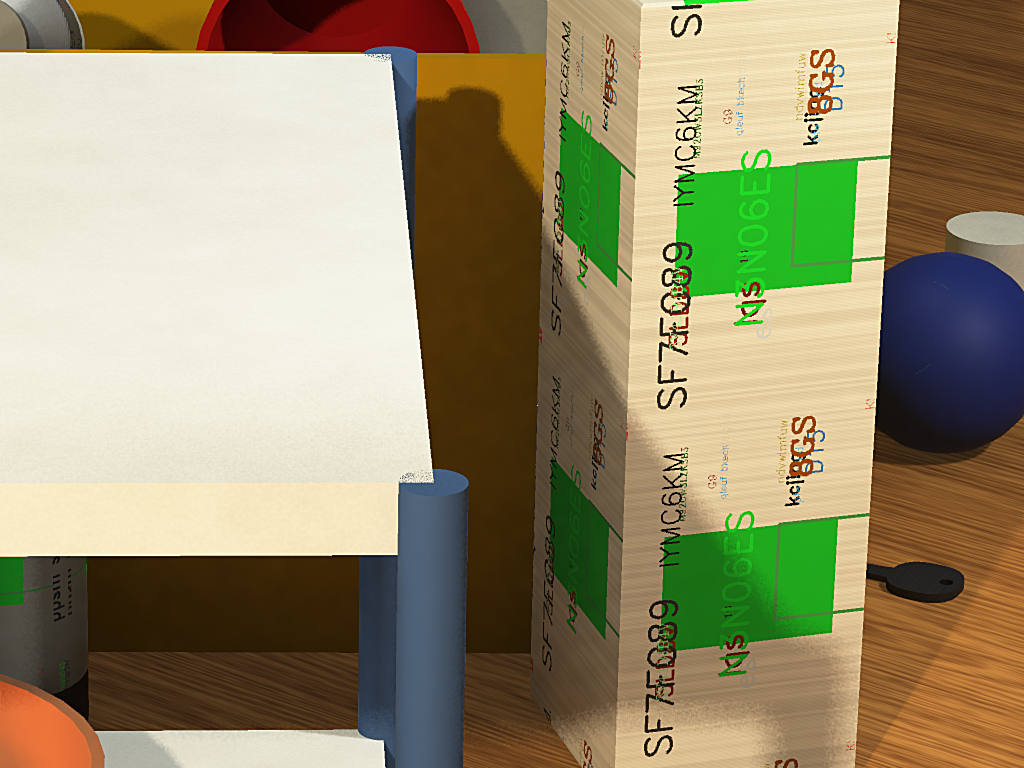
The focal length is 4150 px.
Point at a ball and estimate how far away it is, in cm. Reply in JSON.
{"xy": [949, 353], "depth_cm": 124.1}
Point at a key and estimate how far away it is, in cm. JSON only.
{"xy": [919, 581], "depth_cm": 118.1}
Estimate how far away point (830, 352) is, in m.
1.02
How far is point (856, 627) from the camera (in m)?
1.05
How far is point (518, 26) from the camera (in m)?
1.23
